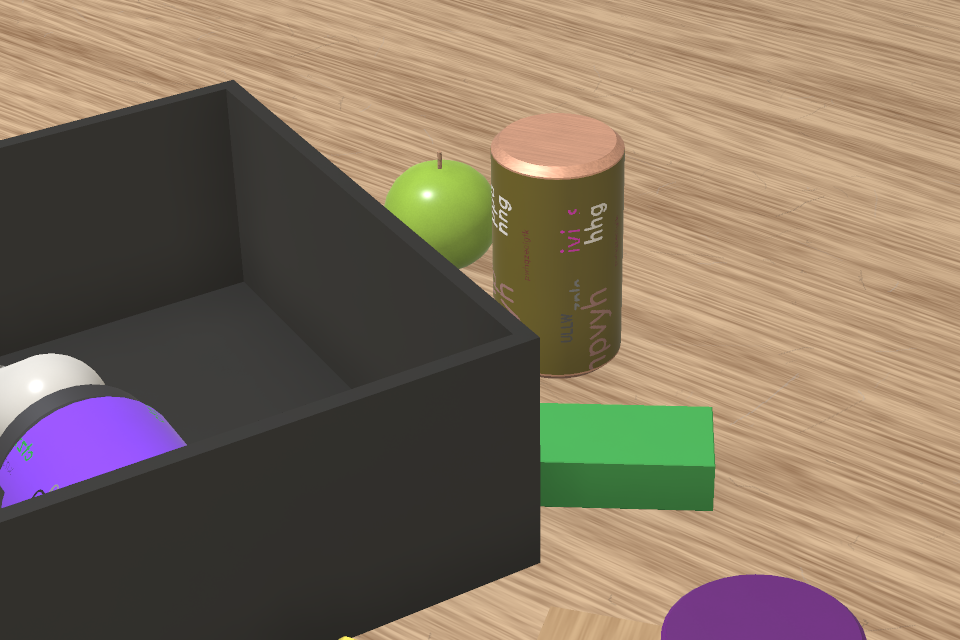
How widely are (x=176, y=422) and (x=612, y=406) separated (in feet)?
0.71

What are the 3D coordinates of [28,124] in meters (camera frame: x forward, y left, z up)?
(1.309, 0.288, 0.125)

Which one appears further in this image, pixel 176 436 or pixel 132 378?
pixel 132 378

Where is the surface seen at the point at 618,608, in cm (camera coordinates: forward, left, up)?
(89.5, -6.0, -12.6)

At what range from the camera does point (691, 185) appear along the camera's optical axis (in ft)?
4.01

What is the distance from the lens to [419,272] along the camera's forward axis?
926 mm

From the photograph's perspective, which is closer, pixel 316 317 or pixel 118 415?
pixel 118 415

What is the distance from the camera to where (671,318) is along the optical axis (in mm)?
1097

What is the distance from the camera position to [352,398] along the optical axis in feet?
2.70

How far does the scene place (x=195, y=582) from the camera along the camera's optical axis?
82.2 centimetres

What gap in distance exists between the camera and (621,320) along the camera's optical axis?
1096 millimetres

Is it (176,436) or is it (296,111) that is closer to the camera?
(176,436)

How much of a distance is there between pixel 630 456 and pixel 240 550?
20.6 centimetres

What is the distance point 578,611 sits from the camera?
0.85 m

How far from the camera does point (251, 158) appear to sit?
106.7cm

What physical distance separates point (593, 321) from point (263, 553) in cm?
26.3

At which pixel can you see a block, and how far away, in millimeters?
(627, 456), 946 millimeters

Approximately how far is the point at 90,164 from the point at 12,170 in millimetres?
41
